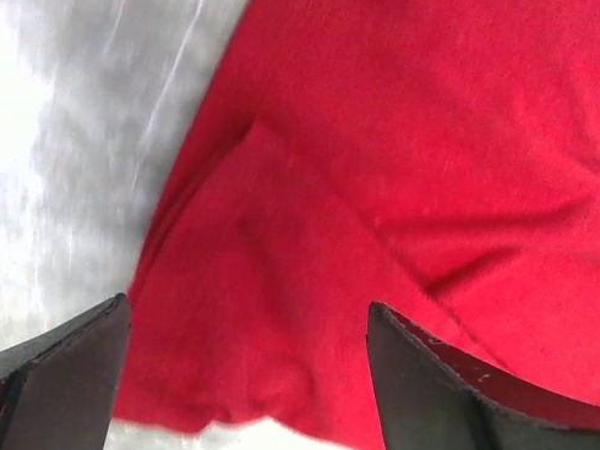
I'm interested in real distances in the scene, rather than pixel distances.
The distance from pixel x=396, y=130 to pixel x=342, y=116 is 2.7 cm.
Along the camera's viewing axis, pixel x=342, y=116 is 20.0 cm out.
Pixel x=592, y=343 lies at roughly 35.4 cm from the camera.
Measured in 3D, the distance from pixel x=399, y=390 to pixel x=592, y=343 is 31.0 cm.
